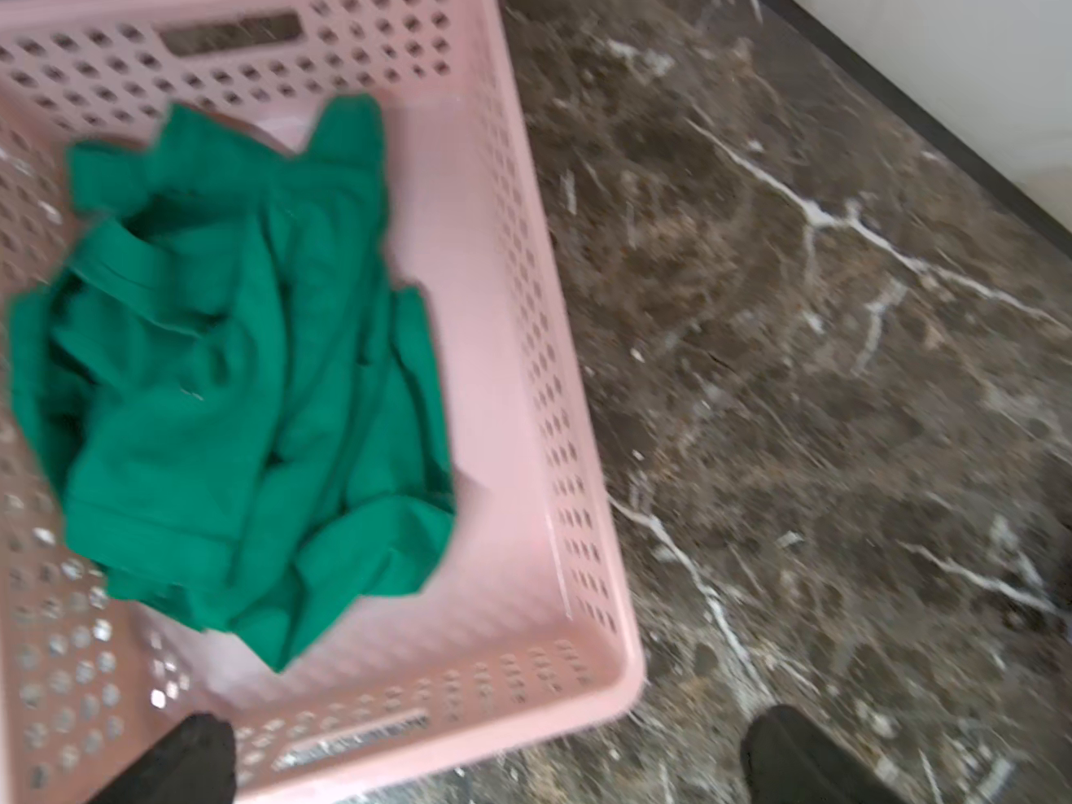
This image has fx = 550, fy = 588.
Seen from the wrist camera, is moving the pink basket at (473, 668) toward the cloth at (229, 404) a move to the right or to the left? left
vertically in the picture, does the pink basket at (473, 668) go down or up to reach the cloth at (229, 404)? up
